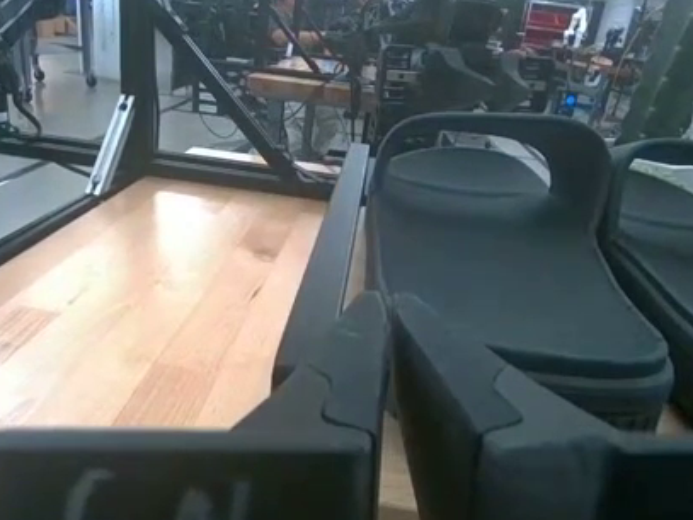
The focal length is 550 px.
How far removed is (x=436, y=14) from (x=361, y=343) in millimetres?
576

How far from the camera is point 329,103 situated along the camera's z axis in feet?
6.440

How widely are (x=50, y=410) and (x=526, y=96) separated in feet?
1.465

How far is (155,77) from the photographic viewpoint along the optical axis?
2.391 ft

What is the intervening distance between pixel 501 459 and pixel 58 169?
2.710ft

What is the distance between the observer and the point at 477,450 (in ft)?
0.210

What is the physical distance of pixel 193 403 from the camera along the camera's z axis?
35.8cm

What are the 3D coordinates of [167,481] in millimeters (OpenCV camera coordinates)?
(-11, 14, 36)

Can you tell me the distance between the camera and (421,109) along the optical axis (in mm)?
535

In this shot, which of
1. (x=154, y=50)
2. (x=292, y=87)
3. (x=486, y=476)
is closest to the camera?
(x=486, y=476)

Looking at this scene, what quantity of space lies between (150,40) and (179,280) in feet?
1.244

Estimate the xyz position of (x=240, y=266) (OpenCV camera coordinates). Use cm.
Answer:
(-10.5, 0.6, 55.1)

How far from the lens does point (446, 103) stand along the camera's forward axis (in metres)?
0.522

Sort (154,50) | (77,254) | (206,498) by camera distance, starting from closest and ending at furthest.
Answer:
(206,498), (77,254), (154,50)

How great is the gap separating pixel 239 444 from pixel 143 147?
791 mm

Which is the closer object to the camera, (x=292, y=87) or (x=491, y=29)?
(x=491, y=29)

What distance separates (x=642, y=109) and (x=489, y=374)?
2.158ft

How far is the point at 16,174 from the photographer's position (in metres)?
0.714

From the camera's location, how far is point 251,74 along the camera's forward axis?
205.8cm

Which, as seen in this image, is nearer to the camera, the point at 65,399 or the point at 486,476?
the point at 486,476

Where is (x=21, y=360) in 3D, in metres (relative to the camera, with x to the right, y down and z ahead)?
(-0.221, 0.068, 0.374)

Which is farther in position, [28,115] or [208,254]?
[28,115]

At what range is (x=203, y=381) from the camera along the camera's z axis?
380 millimetres
